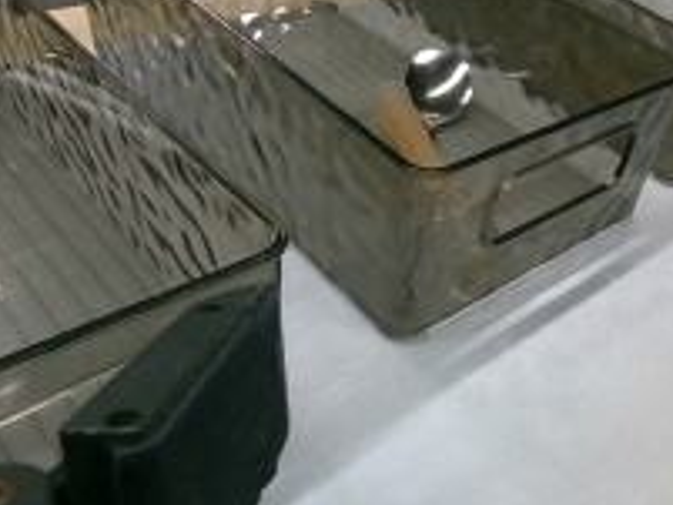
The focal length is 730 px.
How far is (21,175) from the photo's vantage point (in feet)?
1.078

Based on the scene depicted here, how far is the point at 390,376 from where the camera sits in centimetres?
25.4

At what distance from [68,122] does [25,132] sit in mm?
61

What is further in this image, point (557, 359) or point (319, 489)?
point (557, 359)

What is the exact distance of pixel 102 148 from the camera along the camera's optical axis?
281 mm

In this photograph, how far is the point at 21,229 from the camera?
0.995 ft

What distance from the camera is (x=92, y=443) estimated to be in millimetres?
71

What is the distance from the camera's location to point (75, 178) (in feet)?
1.067

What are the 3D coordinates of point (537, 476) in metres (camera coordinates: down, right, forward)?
(0.072, 0.064, 0.223)

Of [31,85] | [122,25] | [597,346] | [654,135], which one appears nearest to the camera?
[597,346]

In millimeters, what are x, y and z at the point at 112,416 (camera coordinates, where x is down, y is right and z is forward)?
(16, -21, 73)

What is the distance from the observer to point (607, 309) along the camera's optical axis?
0.282m

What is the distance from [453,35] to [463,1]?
2.1 centimetres

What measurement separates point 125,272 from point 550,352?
160 millimetres

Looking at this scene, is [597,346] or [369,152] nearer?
[369,152]

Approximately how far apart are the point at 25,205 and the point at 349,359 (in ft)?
0.481

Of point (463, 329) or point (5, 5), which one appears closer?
point (463, 329)

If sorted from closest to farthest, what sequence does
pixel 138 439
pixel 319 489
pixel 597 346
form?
pixel 138 439 → pixel 319 489 → pixel 597 346

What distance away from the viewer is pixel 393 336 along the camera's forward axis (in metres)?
0.265

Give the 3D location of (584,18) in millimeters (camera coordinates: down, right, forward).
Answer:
(-106, 111, 316)

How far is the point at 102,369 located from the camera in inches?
6.88

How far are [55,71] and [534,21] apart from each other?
20.7 centimetres

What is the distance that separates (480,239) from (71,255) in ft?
0.497
